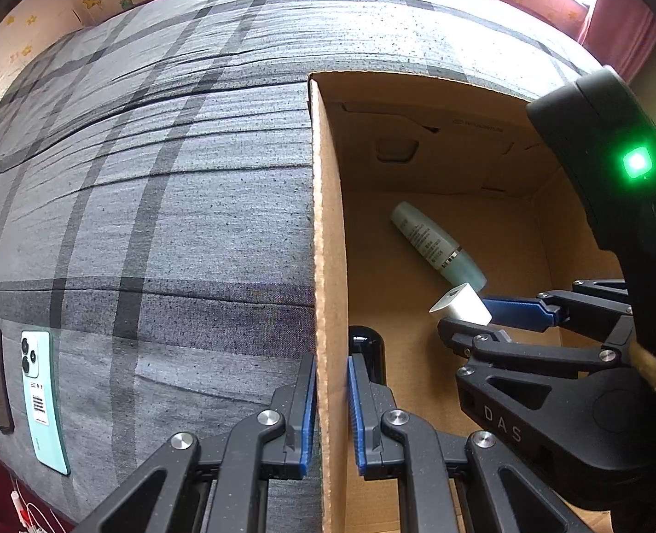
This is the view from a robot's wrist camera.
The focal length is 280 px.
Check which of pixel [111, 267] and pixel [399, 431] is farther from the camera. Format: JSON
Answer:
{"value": "pixel [111, 267]"}
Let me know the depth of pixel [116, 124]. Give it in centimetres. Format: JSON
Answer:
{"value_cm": 27}
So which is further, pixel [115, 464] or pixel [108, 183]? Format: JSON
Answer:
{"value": "pixel [108, 183]"}
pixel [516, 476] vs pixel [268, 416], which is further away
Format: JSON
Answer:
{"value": "pixel [268, 416]"}
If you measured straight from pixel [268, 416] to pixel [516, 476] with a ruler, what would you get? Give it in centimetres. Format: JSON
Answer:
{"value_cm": 7}
